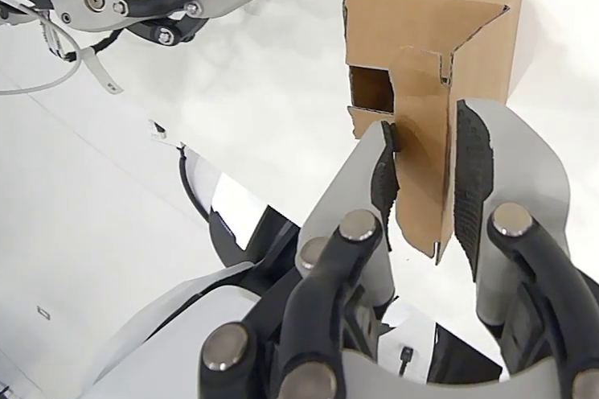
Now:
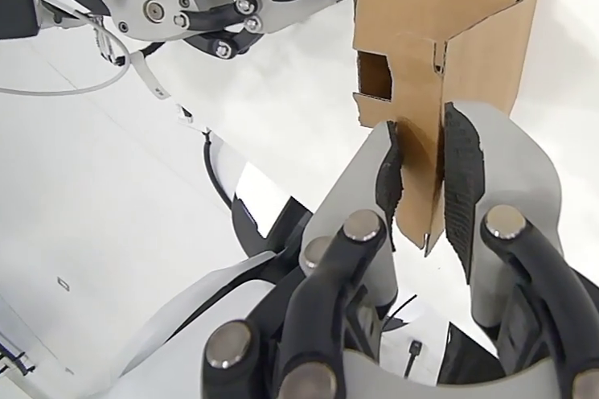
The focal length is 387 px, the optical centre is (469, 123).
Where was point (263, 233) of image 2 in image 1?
[241, 244]
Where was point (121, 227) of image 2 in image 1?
[97, 249]
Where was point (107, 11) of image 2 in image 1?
[50, 3]
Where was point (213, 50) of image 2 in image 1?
[155, 37]
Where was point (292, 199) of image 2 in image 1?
[269, 208]
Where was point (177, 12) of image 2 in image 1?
out of view
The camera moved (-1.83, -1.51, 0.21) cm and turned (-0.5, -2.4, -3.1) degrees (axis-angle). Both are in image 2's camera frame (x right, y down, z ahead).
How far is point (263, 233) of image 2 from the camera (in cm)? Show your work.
Same point in image 1: (241, 244)
Lens distortion: small
Corrected for the turn = (241, 244) rotated by (0.5, 2.4, 3.1) degrees = (257, 226)
Parallax in y = 226 - 233 = -7 px, too small to triangulate
Depth by eye ≈ 93.0 cm
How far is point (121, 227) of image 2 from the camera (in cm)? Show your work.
Same point in image 1: (97, 249)
Lens distortion: too large to triangulate
Depth by eye ≈ 173.6 cm
